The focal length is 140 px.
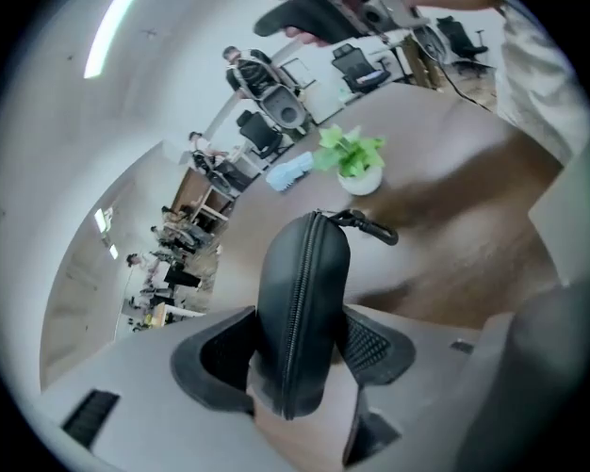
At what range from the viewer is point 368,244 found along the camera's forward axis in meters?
0.167

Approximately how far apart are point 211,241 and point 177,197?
1679mm

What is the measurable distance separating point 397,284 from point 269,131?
2.887 meters

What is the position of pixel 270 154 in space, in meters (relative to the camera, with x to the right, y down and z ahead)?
(-0.429, -1.413, 2.245)

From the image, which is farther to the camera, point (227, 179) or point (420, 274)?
point (227, 179)

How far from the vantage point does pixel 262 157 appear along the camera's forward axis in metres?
2.260

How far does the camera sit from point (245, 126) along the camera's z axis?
2.096 m

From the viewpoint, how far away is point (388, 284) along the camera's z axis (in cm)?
13.2

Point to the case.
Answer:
(302,300)

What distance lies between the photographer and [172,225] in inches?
110.09

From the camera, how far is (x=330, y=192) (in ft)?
0.833

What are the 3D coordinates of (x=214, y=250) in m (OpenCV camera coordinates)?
(-1.892, 0.329, 3.087)

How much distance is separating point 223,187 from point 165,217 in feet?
6.679

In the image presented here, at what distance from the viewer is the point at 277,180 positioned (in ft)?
1.155

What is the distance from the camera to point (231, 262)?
399mm

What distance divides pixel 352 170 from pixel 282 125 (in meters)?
1.361

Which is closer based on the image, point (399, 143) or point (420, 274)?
point (420, 274)

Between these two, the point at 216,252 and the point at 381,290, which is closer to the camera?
the point at 381,290
